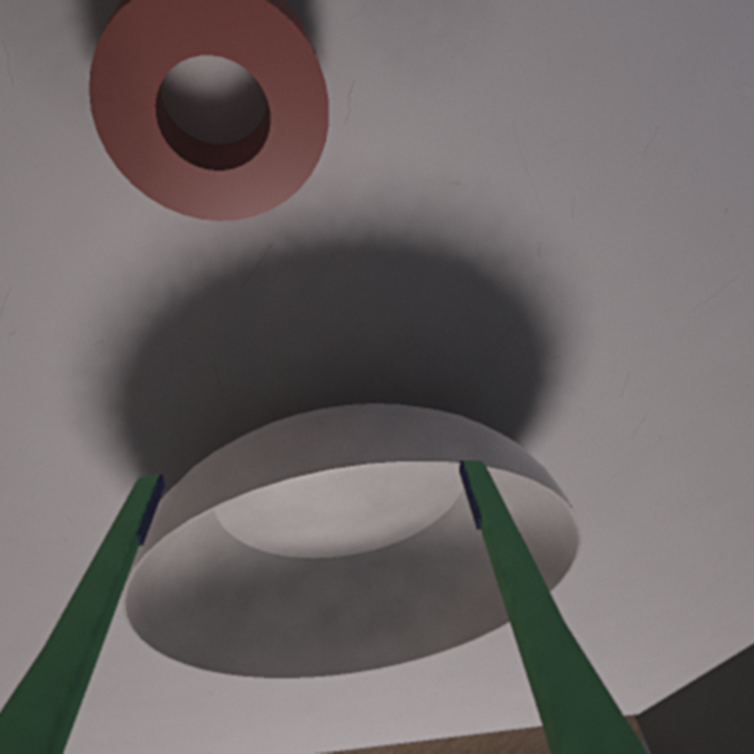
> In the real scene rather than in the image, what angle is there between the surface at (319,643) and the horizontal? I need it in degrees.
74
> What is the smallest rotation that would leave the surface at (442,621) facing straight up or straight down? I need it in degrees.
77
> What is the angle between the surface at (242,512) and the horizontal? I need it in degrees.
0
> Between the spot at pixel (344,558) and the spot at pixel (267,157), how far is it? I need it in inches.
11.0
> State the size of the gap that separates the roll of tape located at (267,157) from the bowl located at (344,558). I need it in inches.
3.3
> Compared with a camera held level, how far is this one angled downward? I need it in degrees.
43
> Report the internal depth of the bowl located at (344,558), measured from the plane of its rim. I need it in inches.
2.4
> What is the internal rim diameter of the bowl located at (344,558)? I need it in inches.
8.6
